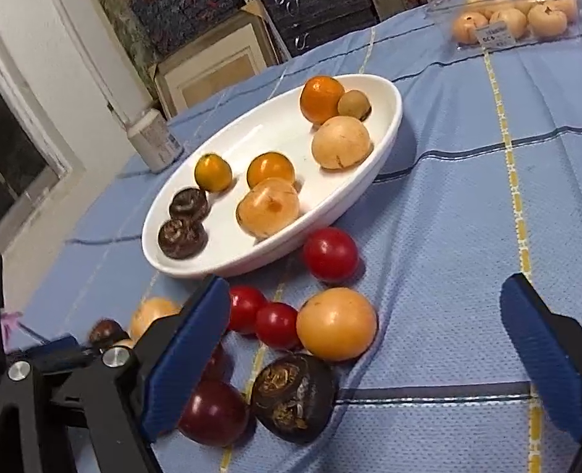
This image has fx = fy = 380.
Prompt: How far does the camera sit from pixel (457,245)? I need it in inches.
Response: 7.6 in

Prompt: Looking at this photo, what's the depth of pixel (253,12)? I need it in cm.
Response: 121.7 cm

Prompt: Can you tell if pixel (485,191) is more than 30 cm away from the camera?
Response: No

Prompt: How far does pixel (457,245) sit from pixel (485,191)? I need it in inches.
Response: 1.7 in

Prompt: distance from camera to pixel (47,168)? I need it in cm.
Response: 134.4 cm

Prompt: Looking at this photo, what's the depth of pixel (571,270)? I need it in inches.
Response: 5.6 in

